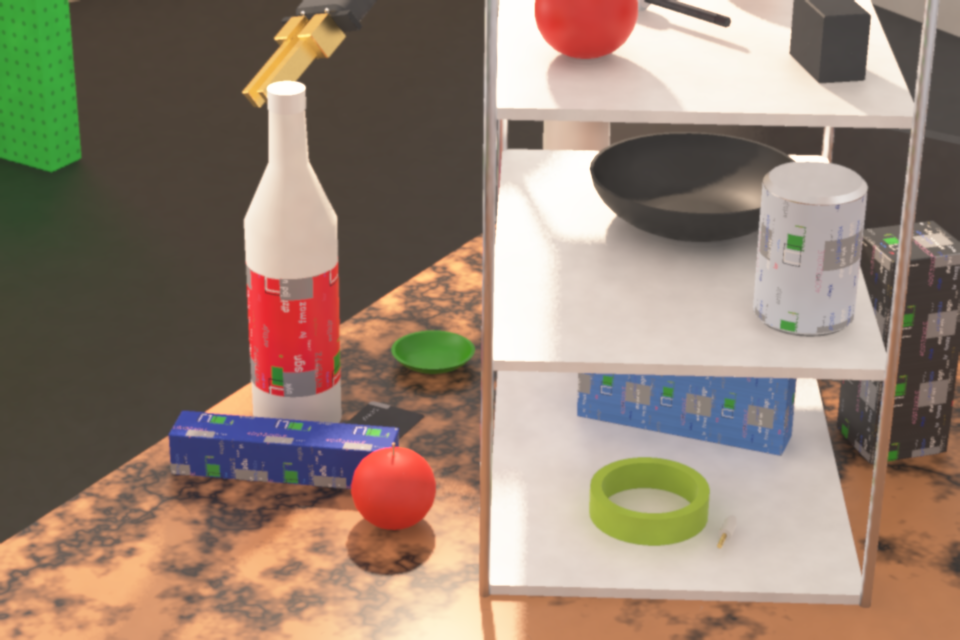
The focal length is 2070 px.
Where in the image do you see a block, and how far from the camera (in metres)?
(831,39), 1.407 metres

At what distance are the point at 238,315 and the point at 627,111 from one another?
2216 millimetres

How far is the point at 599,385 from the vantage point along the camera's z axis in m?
1.753

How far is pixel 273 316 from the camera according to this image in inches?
67.10

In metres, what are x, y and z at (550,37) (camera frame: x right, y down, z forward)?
(0.049, -0.197, 1.441)

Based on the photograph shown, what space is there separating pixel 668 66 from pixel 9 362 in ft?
6.988

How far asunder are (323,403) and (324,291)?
10.4 centimetres

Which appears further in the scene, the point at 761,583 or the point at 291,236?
the point at 291,236

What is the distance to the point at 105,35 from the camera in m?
4.822

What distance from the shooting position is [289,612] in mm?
1525

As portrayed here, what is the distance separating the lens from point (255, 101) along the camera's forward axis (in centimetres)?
173.6

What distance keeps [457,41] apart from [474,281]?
284.1 cm

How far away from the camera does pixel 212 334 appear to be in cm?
346.1

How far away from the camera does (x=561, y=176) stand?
1760mm

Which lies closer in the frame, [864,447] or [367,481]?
[367,481]

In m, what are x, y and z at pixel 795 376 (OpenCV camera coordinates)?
(0.222, 0.040, 1.457)

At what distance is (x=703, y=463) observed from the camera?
1.706 meters

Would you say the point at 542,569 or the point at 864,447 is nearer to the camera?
the point at 542,569
